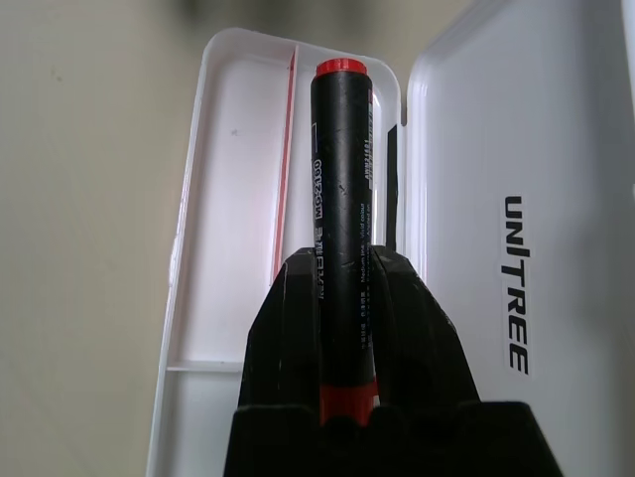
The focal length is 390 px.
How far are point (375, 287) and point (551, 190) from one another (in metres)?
0.05

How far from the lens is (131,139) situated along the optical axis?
0.516 ft

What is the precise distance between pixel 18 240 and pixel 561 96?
183 mm

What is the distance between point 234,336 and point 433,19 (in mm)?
179

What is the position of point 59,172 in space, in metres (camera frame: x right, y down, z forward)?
(-0.098, -0.026, 0.150)

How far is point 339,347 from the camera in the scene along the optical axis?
10.6cm

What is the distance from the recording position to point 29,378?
0.14 meters

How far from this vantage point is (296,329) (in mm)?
85

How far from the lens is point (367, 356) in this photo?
108 millimetres

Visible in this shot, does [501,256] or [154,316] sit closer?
[501,256]

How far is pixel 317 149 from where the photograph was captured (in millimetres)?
108

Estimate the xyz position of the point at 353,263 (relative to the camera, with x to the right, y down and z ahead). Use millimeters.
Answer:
(11, 7, 107)

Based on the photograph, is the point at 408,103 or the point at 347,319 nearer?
the point at 347,319

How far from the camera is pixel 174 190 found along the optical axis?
0.516 ft

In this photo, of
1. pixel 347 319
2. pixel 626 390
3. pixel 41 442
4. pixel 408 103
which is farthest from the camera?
pixel 408 103

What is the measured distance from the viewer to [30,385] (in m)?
0.14

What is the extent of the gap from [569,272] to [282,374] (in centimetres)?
7.2

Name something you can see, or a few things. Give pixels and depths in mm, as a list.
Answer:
- marker [341,189]: 105 mm
